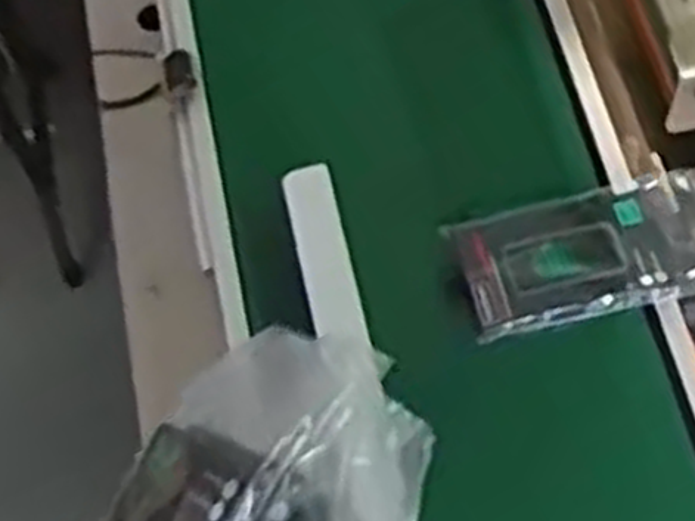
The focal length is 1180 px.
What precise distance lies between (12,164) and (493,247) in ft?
3.054

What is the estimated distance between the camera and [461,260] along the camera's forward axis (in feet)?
2.566

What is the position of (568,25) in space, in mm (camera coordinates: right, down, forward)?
(168, -179, 885)

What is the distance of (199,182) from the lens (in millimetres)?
841

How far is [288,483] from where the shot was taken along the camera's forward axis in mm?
474

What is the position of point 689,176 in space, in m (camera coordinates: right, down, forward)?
(0.244, -0.060, 0.821)

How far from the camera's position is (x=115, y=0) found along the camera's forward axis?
3.441 ft

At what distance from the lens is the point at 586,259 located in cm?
77.1

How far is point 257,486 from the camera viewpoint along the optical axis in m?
0.469

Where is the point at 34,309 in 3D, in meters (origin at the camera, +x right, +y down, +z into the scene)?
(-0.392, 0.061, 1.562)

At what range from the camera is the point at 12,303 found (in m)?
1.562

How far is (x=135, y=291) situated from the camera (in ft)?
2.950

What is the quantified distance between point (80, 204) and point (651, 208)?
92.5cm

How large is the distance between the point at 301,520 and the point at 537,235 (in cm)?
36.0

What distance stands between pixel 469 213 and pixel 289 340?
285 mm

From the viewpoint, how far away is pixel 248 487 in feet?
1.530
